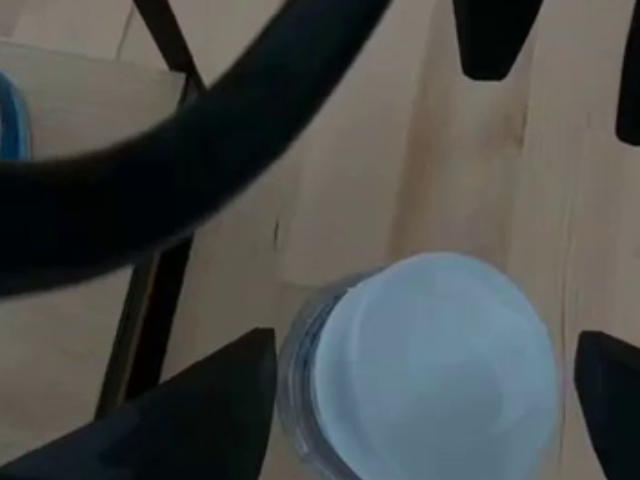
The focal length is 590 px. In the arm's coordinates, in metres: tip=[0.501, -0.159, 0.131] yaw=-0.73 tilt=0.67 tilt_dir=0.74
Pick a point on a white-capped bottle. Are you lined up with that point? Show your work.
White-capped bottle: pixel (422, 404)
Spot straight below the gripper: (431, 367)
Offset right in the picture ≈ -0.002 m
Offset up in the picture ≈ -0.007 m
Picture right, in the arm's axes = (cos(yaw), sin(yaw)) = (cos(-0.73), sin(-0.73)) = (0.745, -0.667)
Picture up, in the arm's axes = (-sin(yaw), cos(yaw)) = (0.667, 0.745)
Move = offset right × picture right + offset up × picture up = -0.002 × (0.745, -0.667) + (-0.007) × (0.667, 0.745) = (-0.006, -0.004) m
Goal = tip + move = (0.501, -0.159) + (-0.006, -0.004) = (0.495, -0.163) m
Length of the move = √((-0.006)² + (-0.004)²) = 0.007 m
Lined up (within 0.02 m)? 0.007 < 0.02, so yes
